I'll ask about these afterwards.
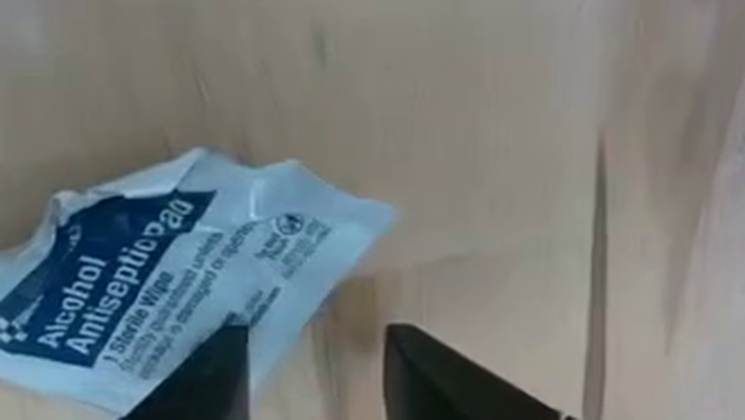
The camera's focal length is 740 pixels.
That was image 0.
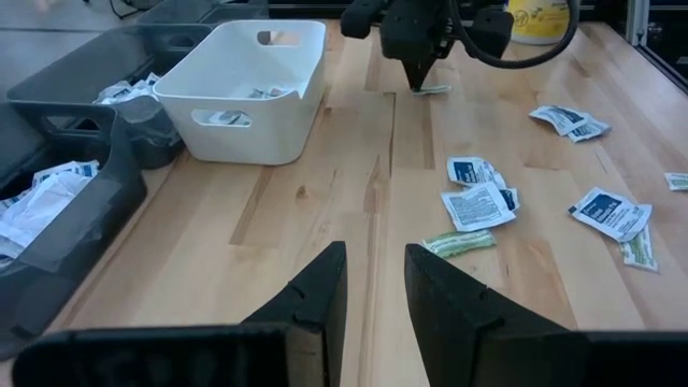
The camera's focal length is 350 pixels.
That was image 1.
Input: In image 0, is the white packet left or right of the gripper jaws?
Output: left
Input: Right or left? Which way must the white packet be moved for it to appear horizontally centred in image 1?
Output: left
